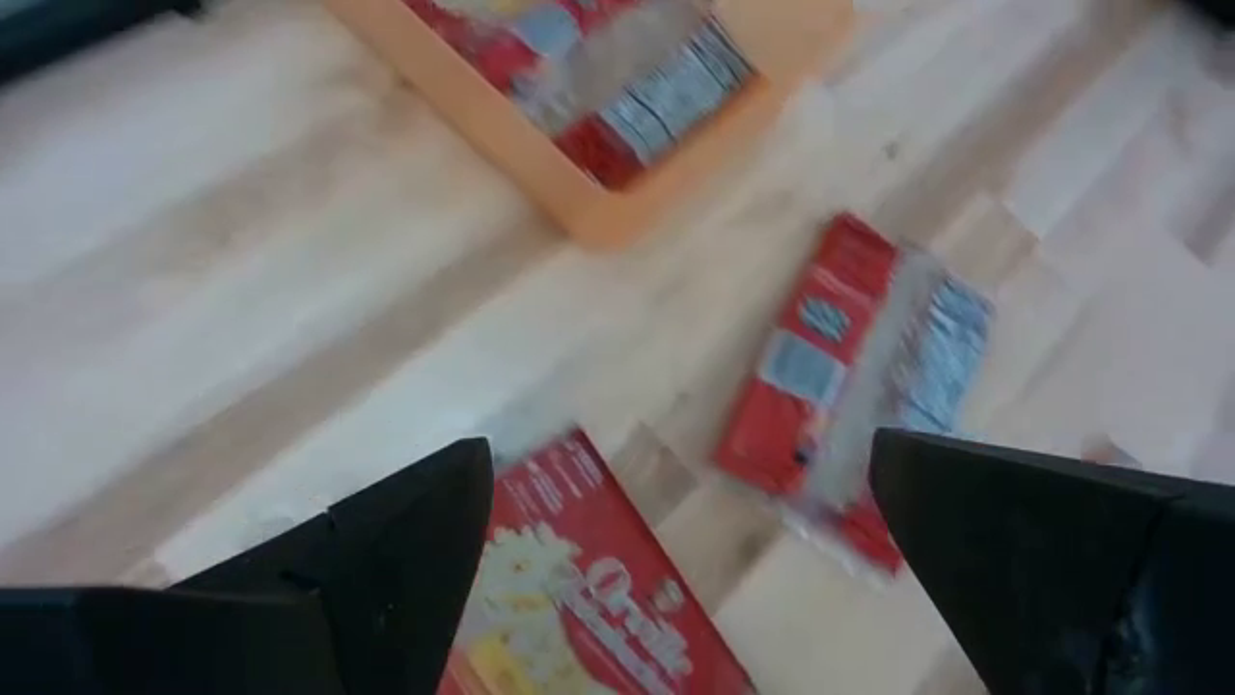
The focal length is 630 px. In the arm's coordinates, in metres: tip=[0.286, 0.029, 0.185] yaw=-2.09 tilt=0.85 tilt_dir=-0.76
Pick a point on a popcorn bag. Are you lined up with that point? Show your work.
Popcorn bag: at (869, 365)
Going straight down, the gripper lands at: (540, 587)
Error right in the image ≈ 0.165 m
Error up in the image ≈ 0.112 m
Image right, in the arm's axes = (cos(yaw), sin(yaw)) = (cos(-2.09), sin(-2.09)) = (-0.496, -0.868)
Image up, in the arm's axes = (-sin(yaw), cos(yaw)) = (0.868, -0.496)
Move = error right × image right + error up × image up = 0.165 × (-0.496, -0.868) + 0.112 × (0.868, -0.496) = (0.015, -0.199) m
New position = tip + move = (0.286, 0.029) + (0.015, -0.199) = (0.301, -0.170) m
Distance to move = √(0.015² + (-0.199)²) = 0.200 m
Lined up (within 0.02 m)? 0.200 ≥ 0.02, so no
